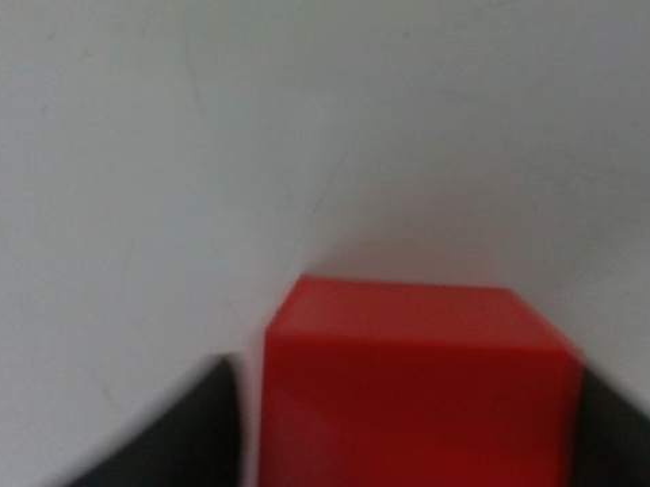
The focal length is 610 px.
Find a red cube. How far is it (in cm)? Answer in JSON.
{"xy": [423, 374], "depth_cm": 10.1}
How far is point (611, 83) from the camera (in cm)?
14.0
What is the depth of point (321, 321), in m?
0.11
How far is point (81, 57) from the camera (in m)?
0.14
